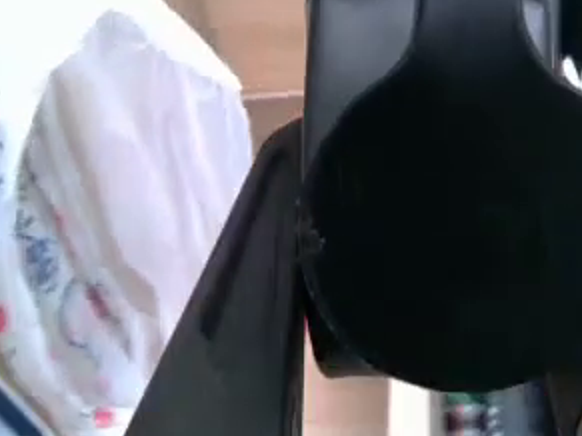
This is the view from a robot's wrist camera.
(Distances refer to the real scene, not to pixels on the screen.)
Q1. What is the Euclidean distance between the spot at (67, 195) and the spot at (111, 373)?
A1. 0.16 meters

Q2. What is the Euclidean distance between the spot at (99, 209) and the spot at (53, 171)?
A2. 0.05 meters

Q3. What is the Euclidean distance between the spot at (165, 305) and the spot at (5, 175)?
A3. 0.25 meters

